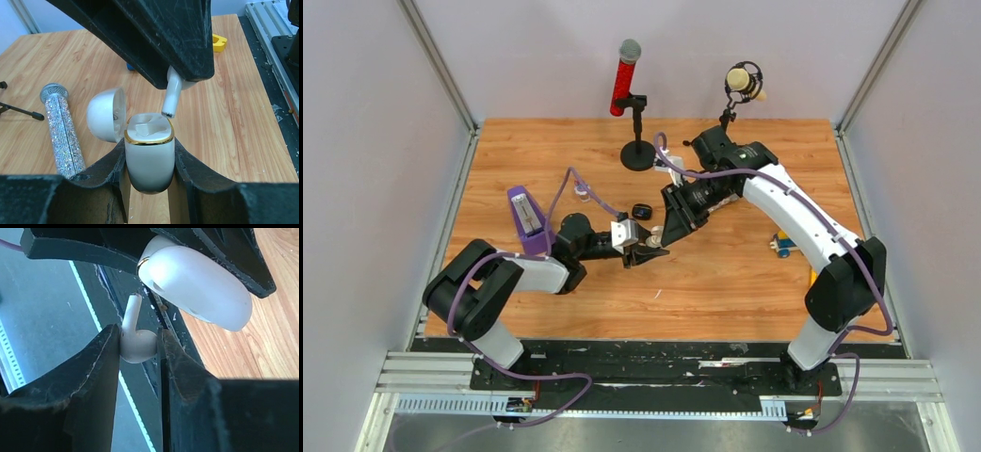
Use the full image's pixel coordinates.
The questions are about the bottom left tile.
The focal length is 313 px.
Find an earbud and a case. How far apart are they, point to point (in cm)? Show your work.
Earbud: at (136, 343), depth: about 13.9 cm
Case: at (198, 288), depth: about 13.2 cm
Difference across the image: about 3.6 cm
Depth difference = 13.9 - 13.2 = 0.7 cm
Straight-line distance = sqrt(difference across the image^2 + depth difference^2) = sqrt(3.6^2 + 0.7^2) = 3.7 cm
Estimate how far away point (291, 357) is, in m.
0.319
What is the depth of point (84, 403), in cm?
7.3
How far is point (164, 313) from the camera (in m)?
0.429
